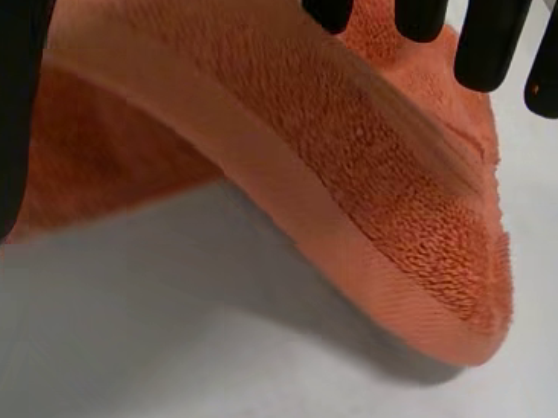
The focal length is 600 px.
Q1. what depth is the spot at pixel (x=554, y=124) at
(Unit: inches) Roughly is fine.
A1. Looks like 18in.

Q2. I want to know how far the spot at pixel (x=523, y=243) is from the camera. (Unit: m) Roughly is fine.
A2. The depth is 0.32m.

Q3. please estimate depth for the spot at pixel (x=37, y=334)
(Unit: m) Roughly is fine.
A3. Estimated at 0.14m.

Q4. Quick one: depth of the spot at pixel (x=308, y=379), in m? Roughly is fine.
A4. 0.18m or so.

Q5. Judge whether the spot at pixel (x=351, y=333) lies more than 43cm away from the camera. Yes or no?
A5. no

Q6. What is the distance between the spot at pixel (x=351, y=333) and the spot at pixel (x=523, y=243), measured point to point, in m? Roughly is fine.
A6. I'd say 0.16m.

